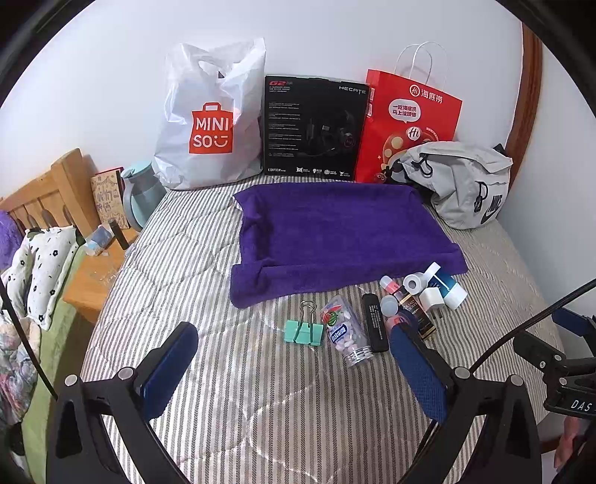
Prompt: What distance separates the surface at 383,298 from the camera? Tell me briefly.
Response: Around 10.9 inches.

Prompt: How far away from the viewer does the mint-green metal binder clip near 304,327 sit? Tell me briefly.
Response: I'd say 9.8 inches.

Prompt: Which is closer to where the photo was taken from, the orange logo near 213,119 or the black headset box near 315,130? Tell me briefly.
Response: The orange logo sits closer.

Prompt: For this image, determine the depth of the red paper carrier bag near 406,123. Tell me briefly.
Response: Roughly 14.8 inches.

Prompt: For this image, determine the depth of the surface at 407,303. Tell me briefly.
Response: It's about 10.6 inches away.

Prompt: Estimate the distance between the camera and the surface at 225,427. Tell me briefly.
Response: Close to 7.0 inches.

